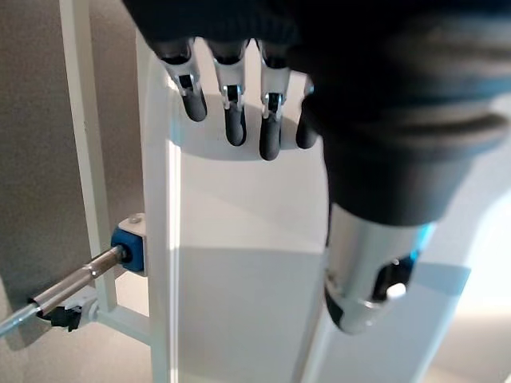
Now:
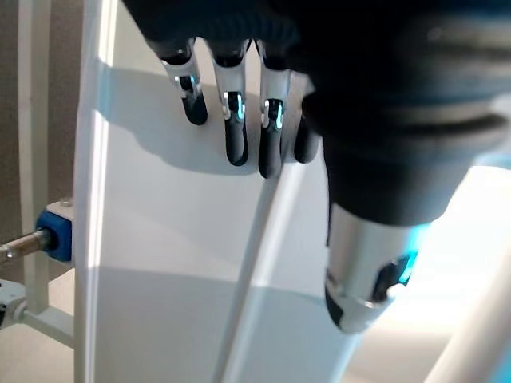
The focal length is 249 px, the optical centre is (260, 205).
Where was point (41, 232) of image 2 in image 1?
[117, 248]
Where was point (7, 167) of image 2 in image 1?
[67, 184]
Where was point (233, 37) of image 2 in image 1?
on the gripper
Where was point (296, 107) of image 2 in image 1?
hidden
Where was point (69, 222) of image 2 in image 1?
[139, 236]
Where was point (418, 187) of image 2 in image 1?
on the gripper
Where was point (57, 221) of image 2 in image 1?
[128, 237]
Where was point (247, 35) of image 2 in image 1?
on the gripper
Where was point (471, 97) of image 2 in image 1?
on the gripper
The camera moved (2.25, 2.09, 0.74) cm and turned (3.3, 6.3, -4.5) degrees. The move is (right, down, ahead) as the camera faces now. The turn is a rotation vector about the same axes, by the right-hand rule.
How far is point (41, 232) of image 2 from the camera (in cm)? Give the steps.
In image 1: (117, 248)
Lens distortion: small
Corrected for the turn = (117, 248) rotated by (-3.3, -6.3, 4.5) degrees = (72, 253)
Parallax in x = 72 − 41 = 31 px
Pixels from centre = 72 − 260 = -188 px
Depth = (focal length × move right − pixels from centre × move ahead) ÷ parallax = (249 × 2.25 − (-188) × 0.74) ÷ 31 = (560.25 − (-139.12)) ÷ 31 = 699.37 ÷ 31 = 22.6 cm
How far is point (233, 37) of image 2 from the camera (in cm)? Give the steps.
In image 1: it moves with the camera, so can't triangulate
Depth ≈ 6.4 cm
